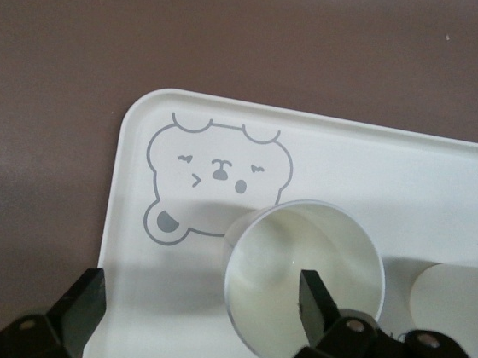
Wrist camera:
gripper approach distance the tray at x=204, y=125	0.076 m
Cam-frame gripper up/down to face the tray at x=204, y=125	Up
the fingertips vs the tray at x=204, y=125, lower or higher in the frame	Lower
